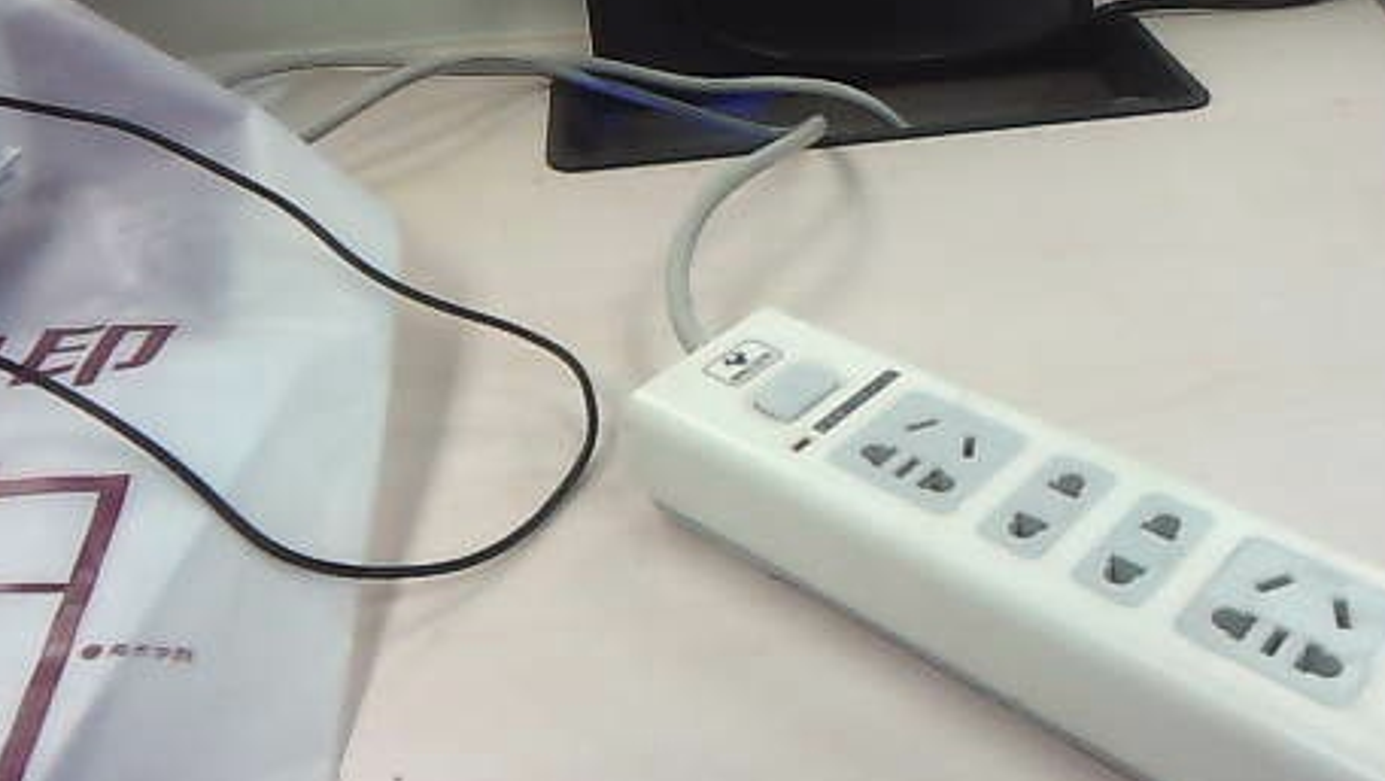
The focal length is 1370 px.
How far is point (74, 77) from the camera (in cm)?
44.3
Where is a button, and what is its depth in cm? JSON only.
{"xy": [803, 384], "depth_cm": 33.3}
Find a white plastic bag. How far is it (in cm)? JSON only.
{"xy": [113, 688], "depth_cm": 27.6}
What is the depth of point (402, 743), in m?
0.289
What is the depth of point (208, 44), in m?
0.625
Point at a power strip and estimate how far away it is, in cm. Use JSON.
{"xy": [1234, 664], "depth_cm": 25.3}
